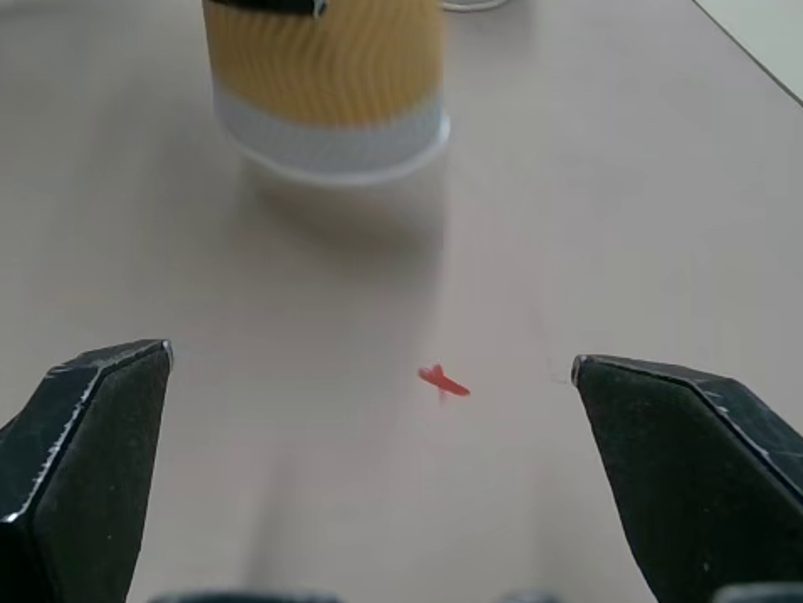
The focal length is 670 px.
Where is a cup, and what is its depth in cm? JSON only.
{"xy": [330, 96], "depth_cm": 18.5}
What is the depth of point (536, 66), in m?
0.28
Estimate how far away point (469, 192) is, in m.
0.23
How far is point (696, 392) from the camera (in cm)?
7.4
